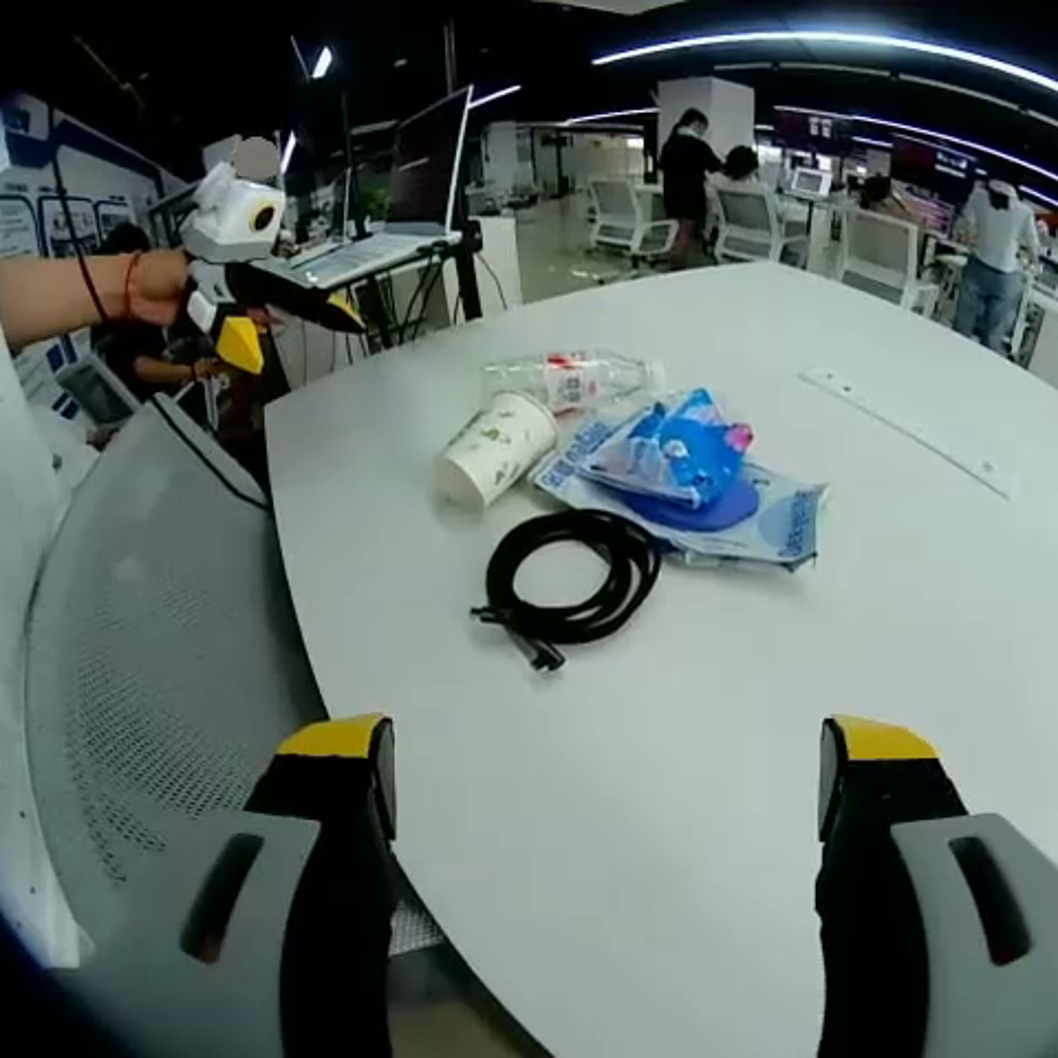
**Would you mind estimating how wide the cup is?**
58 millimetres

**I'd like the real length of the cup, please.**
99 millimetres

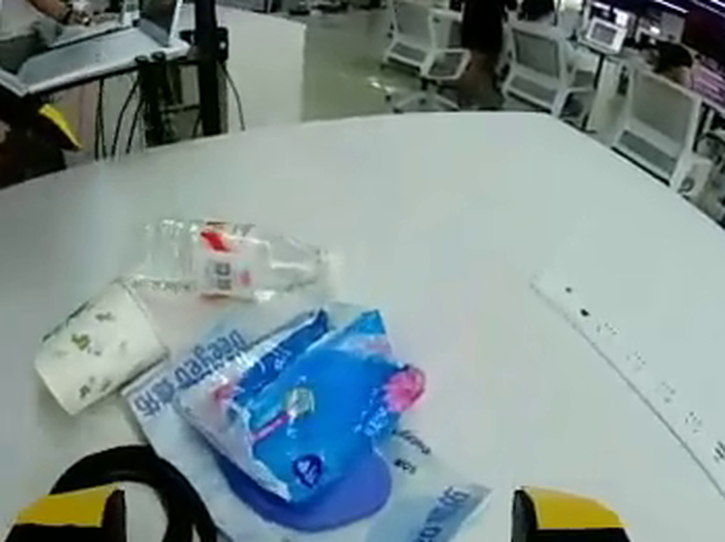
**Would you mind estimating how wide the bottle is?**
56 millimetres

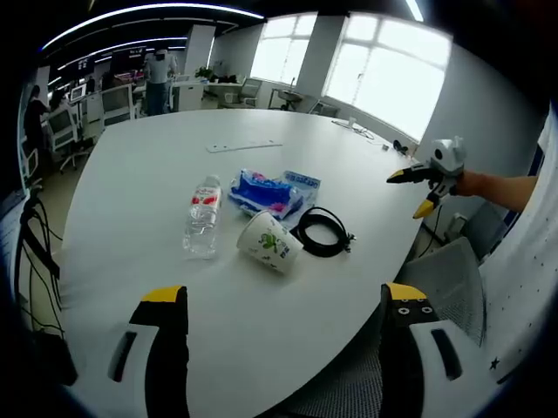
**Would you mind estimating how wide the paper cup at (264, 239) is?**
81 millimetres

